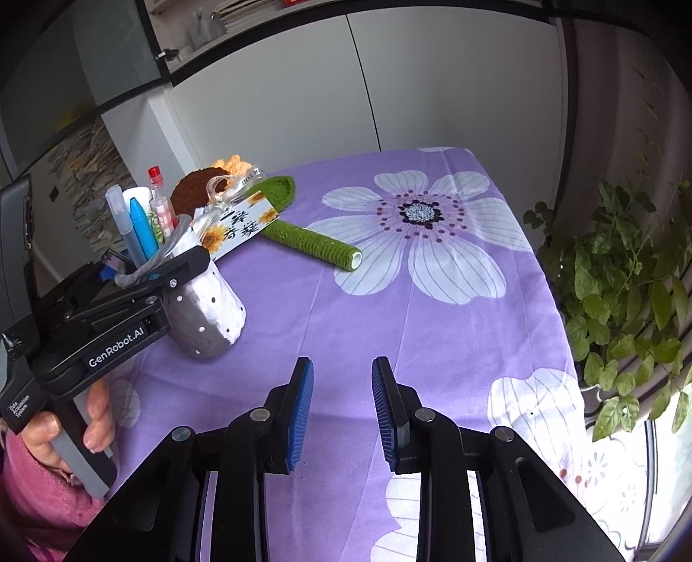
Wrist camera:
Along the camera's viewing axis, the spot at (180,206) is 0.338 m out.
From the look of it, the spot at (500,226) is 0.234 m from the camera.
Of the pair the spot at (388,191) and the spot at (440,228), the one farther out is the spot at (388,191).
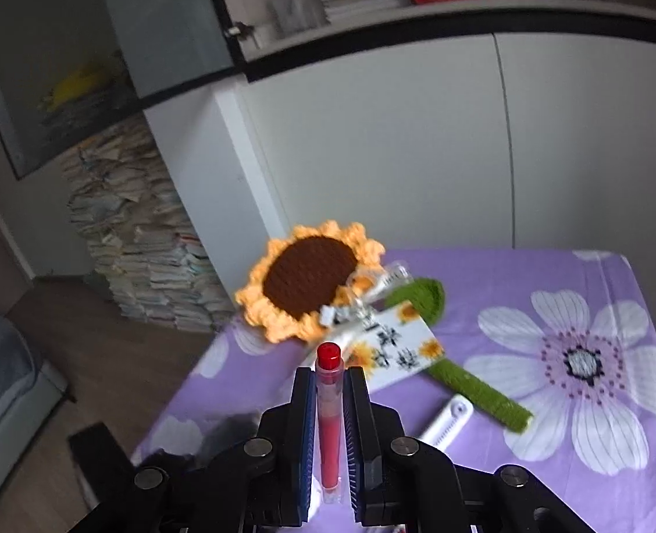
Along the camera's viewing axis, the spot at (92,443) is 0.149 m out.
From the look of it, the spot at (628,307) is 0.320 m from the camera.
Of the pair the spot at (217,202) and the spot at (310,128), the one farther out is the spot at (217,202).
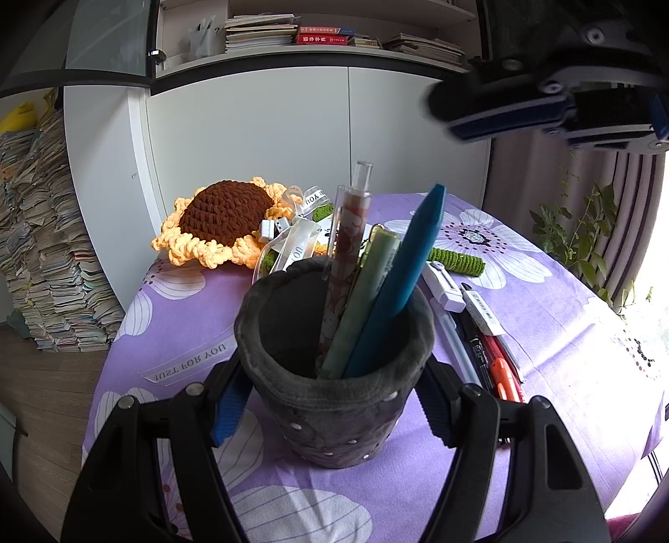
Along the camera's viewing axis, the spot at (316,194) is 0.327 m out.
From the look of it, the spot at (249,88) is 0.461 m from the camera.
Of the pair the spot at (457,312) and the spot at (309,448), the one farther out is the spot at (457,312).
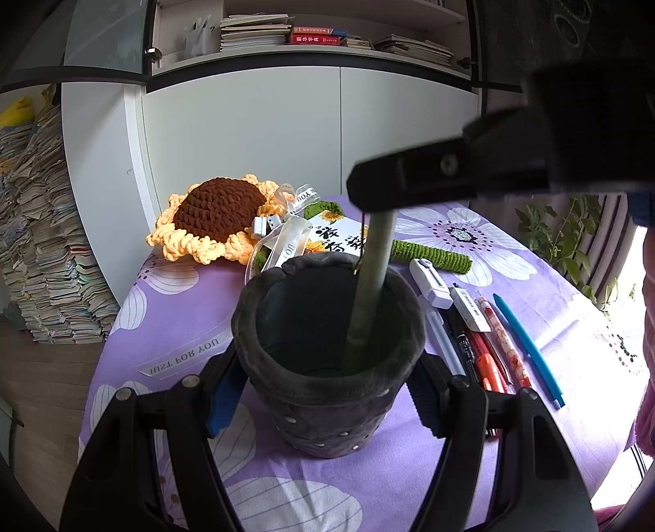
Along the camera's viewing axis, the spot at (446,280) is 0.256 m out.
From the look of it, the spot at (308,81) is 0.496 m from the camera.
Of the pair the spot at (166,374) and the spot at (377,255), the one farther out is the spot at (166,374).
